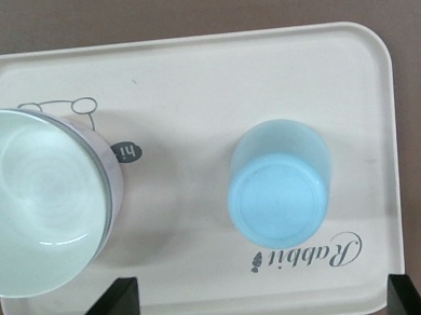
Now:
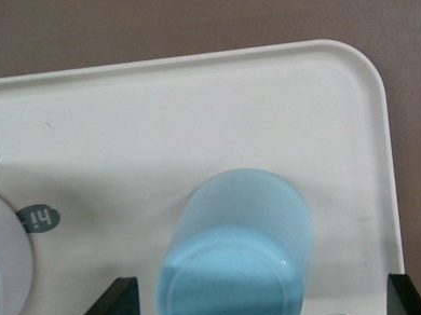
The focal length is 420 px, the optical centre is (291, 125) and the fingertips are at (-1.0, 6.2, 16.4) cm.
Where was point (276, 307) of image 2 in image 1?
[310, 207]
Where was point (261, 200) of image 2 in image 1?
[297, 139]
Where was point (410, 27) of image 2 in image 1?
[414, 13]
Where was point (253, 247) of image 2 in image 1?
[295, 167]
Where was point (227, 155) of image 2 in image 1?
[268, 109]
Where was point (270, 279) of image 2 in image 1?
[306, 188]
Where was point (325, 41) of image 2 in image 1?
[347, 23]
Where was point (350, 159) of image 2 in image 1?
[362, 114]
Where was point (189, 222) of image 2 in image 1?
[248, 152]
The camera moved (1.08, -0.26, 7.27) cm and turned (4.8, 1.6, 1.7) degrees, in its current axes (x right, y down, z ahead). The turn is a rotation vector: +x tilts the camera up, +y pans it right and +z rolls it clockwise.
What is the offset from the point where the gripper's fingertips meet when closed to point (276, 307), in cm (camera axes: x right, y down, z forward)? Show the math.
Same point in image 1: (310, 207)
Lens distortion: small
Corrected for the turn = (310, 207) rotated by (-4.8, -1.6, -1.7) degrees = (302, 244)
Disparity in y = 244 - 307 = -63 px
Pixels from centre = 244 - 125 = 119 px
Depth = (focal length * move down - pixels from centre * move ahead) / disparity = (420 * (-0.26) - 119 * 7.27) / (-63) = (-109.2 - 865.13) / (-63) = -974.33 / (-63) = 15.5 cm
Right of the camera = (x - centre x) * depth / focal length = (276 - 291) * 15.5 / 420 = -0.6 cm
Down from the camera = (y - centre y) * depth / focal length = (307 - 125) * 15.5 / 420 = 6.7 cm
Offset = (right, down, depth) - fingertips = (-0.6, 6.7, 15.5) - (-1.0, 6.2, 16.4) = (0.4, 0.5, -0.9) cm
Between the fingers? yes
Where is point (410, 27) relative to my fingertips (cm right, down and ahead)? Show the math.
Same point in image 1: (414, 13)
Lens distortion: small
Corrected for the turn = (414, 13) rotated by (-4.8, -1.6, -1.7) degrees = (396, 47)
Disparity in y = 47 - 27 = 20 px
Pixels from centre = 47 - 125 = -78 px
Depth = (focal length * move down - pixels from centre * move ahead) / disparity = (420 * (-0.26) - (-78) * 7.27) / 20 = (-109.2 - (-567.06)) / 20 = 457.86 / 20 = 22.9 cm
Right of the camera = (x - centre x) * depth / focal length = (410 - 291) * 22.9 / 420 = 6.5 cm
Down from the camera = (y - centre y) * depth / focal length = (27 - 125) * 22.9 / 420 = -5.3 cm
Offset = (right, down, depth) - fingertips = (6.5, -5.3, 22.9) - (-1.0, 6.2, 16.4) = (7.5, -11.5, 6.5) cm
Between the fingers? no
